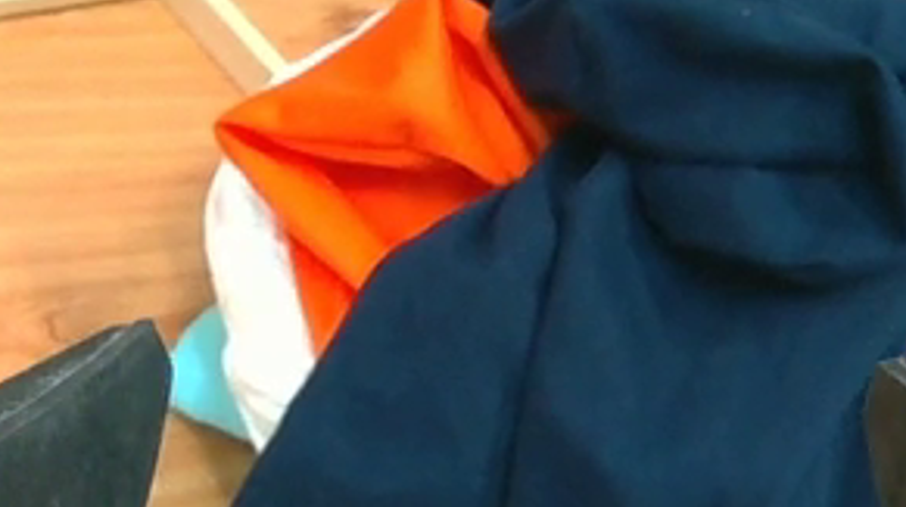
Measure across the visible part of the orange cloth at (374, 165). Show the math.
True span ≈ 8.6 cm
Edges: (283, 225), (508, 80)
Apparent span = √((508 − 283)² + (225 − 80)²) = 268 px
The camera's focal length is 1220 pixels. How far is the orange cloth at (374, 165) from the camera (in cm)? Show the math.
Depth = focal length × true span / apparent span = 1220 × 8.6 / 268 = 39.1 cm
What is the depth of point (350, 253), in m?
0.387
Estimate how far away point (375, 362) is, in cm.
36.6
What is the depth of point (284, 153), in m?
0.395
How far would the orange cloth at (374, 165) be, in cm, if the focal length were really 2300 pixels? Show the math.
Depth = focal length × true span / apparent span = 2300 × 8.6 / 268 = 73.8 cm
